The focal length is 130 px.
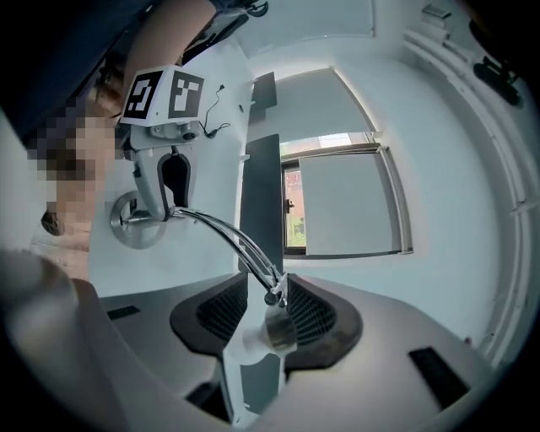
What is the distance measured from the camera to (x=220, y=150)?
1.906ft

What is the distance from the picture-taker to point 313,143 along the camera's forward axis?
2.976 feet

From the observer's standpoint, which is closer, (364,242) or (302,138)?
(364,242)

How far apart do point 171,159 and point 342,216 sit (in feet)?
2.78

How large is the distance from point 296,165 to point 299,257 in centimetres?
71.8

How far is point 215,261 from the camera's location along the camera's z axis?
20.00 inches

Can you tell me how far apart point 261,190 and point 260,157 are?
0.22 meters

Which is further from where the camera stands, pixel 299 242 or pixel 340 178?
pixel 299 242

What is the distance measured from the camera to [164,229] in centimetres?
31.8

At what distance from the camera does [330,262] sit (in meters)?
0.63

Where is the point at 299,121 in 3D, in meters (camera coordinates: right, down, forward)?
(0.256, -0.769, 0.921)

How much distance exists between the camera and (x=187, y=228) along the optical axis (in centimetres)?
40.3

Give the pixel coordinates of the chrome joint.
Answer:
(278, 330)

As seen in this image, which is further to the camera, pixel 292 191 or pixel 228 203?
pixel 292 191

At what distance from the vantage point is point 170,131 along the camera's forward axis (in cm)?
12.2

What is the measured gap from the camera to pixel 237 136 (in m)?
0.72

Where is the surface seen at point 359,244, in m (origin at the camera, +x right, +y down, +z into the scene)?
(0.547, 0.189, 0.674)

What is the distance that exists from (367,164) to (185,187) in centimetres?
102.5
